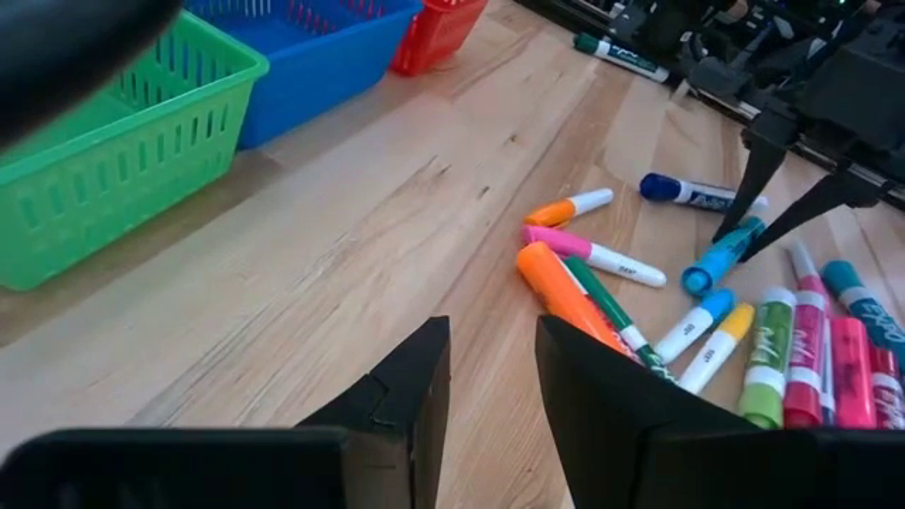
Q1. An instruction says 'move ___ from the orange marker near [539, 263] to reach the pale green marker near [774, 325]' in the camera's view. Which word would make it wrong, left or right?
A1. left

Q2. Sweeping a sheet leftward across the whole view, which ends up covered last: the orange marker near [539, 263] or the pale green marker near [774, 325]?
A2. the orange marker

